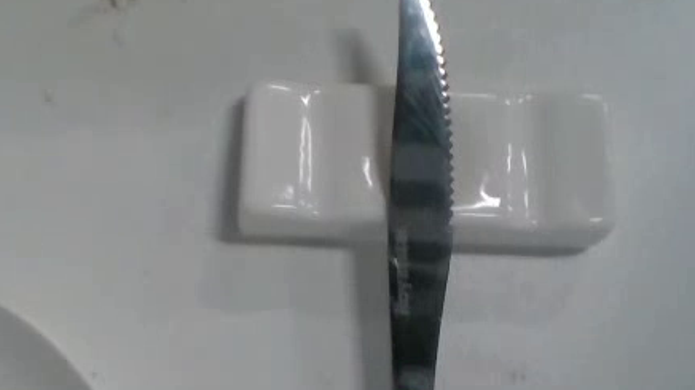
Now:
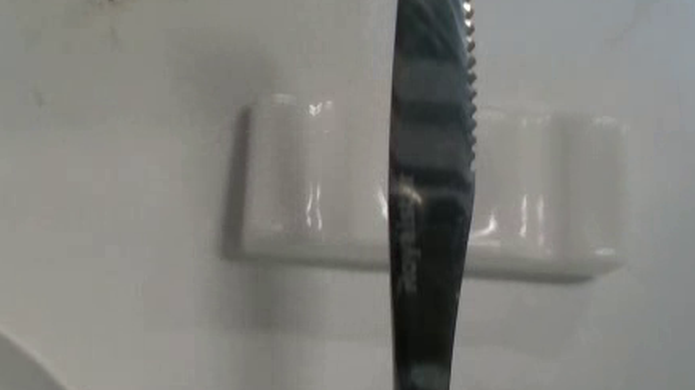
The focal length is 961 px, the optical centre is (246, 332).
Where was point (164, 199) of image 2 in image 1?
[167, 188]
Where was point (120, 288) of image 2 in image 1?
[126, 274]
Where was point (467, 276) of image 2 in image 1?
[460, 253]
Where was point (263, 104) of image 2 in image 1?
[257, 93]
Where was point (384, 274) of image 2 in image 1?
[379, 253]
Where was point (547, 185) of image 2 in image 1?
[532, 160]
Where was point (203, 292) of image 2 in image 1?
[205, 275]
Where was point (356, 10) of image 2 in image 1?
[345, 4]
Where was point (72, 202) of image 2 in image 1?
[80, 194]
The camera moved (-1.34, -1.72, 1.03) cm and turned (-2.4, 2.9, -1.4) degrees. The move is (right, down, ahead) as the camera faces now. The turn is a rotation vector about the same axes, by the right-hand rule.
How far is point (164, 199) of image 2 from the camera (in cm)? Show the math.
Match in image 1: (167, 188)
Lens distortion: small
Corrected for the turn = (167, 188) rotated by (2.4, -2.9, 1.4) degrees = (121, 143)
Parallax in y = 143 − 199 = -56 px
Pixels from centre = 143 − 332 = -189 px
Depth = (focal length × move down − pixels from centre × move ahead) / parallax = (961 × (-1.72) − (-189) × 1.03) / (-56) = (-1652.92 − (-194.67)) / (-56) = -1458.25 / (-56) = 26.0 cm
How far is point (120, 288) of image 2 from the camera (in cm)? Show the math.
Match in image 1: (126, 274)
Lens distortion: small
Corrected for the turn = (126, 274) rotated by (2.4, -2.9, 1.4) degrees = (78, 229)
Parallax in y = 229 − 288 = -59 px
Pixels from centre = 229 − 332 = -103 px
Depth = (focal length × move down − pixels from centre × move ahead) / parallax = (961 × (-1.72) − (-103) × 1.03) / (-59) = (-1652.92 − (-106.09)) / (-59) = -1546.83 / (-59) = 26.2 cm
